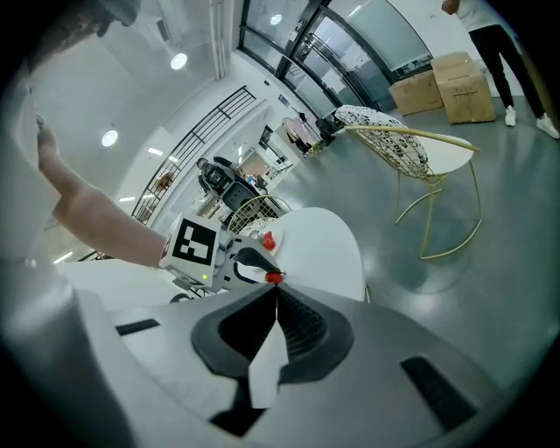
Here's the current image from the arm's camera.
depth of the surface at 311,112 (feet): 10.8
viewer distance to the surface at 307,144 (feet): 12.9
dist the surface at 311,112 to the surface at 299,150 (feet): 4.6
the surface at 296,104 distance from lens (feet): 10.3
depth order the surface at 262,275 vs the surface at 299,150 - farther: surface at 299,150
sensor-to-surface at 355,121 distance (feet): 1.1
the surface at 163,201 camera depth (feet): 12.1
